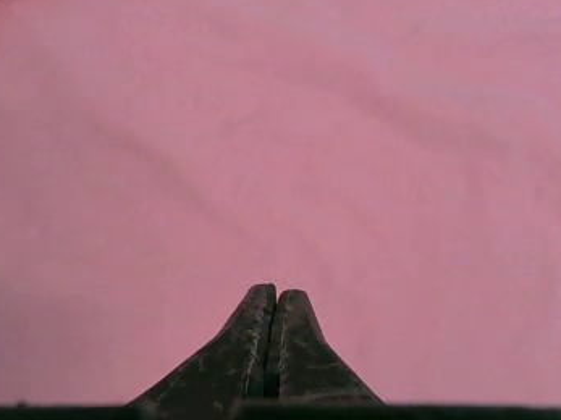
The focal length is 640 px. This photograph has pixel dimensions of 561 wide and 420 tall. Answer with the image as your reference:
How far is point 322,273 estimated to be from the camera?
318 mm

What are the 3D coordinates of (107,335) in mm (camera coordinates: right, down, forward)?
(-76, 56, 281)

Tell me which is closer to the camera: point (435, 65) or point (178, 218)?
point (178, 218)

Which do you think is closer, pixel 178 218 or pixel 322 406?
pixel 322 406

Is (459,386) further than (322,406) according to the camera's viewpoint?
Yes

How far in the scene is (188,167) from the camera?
30.3cm

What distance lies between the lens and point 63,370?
0.27 m

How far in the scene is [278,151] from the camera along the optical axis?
1.047 feet

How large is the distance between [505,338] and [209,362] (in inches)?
11.44

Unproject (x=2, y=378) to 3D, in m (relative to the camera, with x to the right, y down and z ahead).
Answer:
(-0.116, 0.071, 0.266)

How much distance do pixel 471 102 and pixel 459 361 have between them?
0.478ft

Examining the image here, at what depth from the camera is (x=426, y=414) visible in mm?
34

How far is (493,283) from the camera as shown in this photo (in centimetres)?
35.0

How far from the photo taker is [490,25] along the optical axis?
0.37 m

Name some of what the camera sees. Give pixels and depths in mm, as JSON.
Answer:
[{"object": "smooth pink cloth", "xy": [364, 81], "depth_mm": 340}]

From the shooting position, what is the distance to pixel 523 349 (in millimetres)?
351

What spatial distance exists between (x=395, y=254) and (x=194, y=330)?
112 millimetres

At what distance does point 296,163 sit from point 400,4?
0.370 feet
